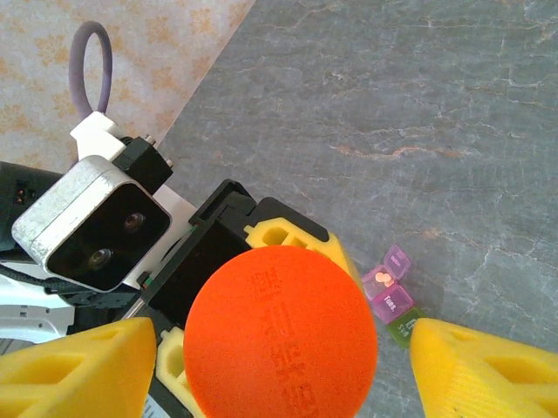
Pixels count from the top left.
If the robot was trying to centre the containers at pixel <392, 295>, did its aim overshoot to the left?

yes

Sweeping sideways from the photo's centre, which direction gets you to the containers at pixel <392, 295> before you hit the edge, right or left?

right

